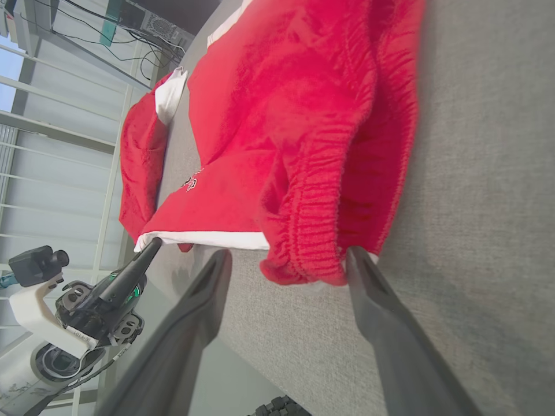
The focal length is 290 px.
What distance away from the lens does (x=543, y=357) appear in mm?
78

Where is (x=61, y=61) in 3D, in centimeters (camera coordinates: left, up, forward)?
(113.8, 77.2, 155.4)

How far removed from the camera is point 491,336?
9.1 centimetres

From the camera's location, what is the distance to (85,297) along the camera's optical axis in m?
0.290

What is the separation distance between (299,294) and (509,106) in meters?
0.144

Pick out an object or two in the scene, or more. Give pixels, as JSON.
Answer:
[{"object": "shorts", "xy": [291, 115]}]

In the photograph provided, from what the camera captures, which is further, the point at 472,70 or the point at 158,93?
the point at 158,93

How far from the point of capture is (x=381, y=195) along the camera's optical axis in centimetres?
13.4

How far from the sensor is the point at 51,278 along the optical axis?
11.15 inches

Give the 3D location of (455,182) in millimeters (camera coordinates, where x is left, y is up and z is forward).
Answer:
(-71, 10, 112)

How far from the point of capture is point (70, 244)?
1604mm

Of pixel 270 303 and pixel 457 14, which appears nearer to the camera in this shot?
pixel 457 14

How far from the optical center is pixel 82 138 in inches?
64.25

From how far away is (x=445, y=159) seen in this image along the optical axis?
11.8cm

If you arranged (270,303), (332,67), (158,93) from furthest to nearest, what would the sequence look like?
1. (158,93)
2. (270,303)
3. (332,67)

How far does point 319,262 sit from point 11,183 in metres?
1.911

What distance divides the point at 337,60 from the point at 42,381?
1.263 ft

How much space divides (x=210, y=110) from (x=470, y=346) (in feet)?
0.807
